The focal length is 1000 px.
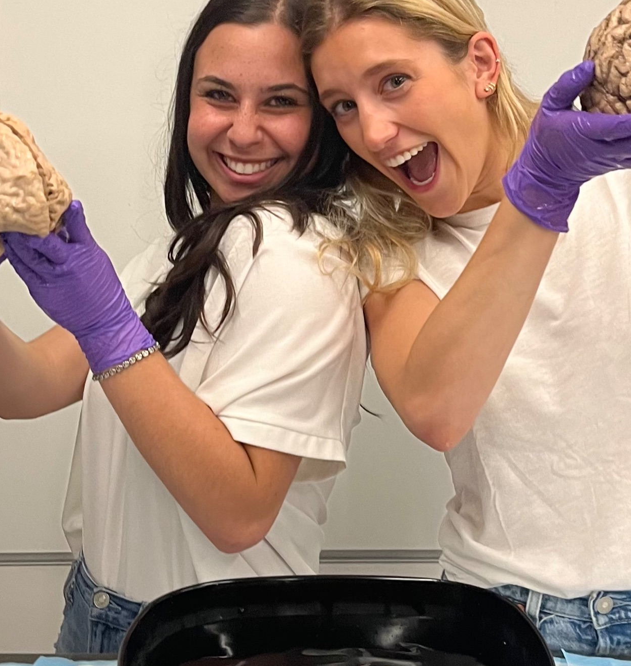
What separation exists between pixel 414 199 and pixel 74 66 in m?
0.99

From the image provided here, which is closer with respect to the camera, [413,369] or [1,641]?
[413,369]

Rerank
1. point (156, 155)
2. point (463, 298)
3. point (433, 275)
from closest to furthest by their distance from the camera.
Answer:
point (463, 298), point (433, 275), point (156, 155)

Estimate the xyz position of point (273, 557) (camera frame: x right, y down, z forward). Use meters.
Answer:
(-0.06, 0.33, 1.49)

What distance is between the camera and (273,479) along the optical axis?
53.1 inches

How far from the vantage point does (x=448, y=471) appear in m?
2.20

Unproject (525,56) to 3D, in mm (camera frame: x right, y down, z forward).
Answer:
(443, -583, 2101)

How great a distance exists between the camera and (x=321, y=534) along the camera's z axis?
5.18 feet

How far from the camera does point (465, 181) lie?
1.41 meters

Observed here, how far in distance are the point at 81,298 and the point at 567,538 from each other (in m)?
0.72

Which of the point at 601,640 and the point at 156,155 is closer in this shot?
the point at 601,640

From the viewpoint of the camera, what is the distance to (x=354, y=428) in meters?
2.21

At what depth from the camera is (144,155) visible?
7.09 feet

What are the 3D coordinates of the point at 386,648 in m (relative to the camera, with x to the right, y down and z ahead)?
(0.08, 0.34, 1.06)

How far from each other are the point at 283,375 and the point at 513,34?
113cm

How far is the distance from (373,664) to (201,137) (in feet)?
2.84

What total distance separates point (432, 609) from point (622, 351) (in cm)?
51

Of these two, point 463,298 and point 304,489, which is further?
point 304,489

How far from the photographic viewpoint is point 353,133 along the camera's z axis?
4.66 feet

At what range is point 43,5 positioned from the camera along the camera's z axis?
210 centimetres

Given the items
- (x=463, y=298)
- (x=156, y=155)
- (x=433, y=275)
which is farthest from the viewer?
(x=156, y=155)

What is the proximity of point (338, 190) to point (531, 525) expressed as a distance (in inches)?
23.3

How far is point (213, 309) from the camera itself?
1418 millimetres
